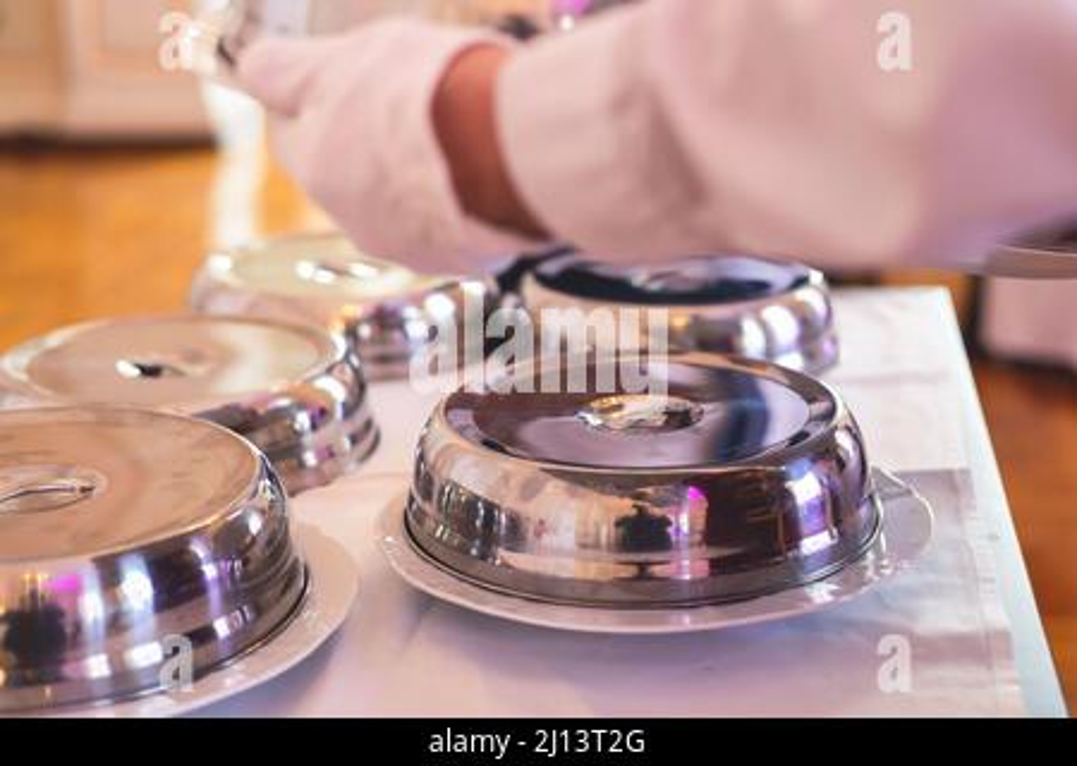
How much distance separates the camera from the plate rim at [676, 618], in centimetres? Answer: 133.1 centimetres.
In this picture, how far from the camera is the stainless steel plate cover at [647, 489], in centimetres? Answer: 135.2 centimetres.
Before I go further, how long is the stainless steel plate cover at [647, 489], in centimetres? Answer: 23.9 centimetres.
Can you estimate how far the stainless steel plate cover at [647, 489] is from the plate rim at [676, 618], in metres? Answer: 0.069 metres.
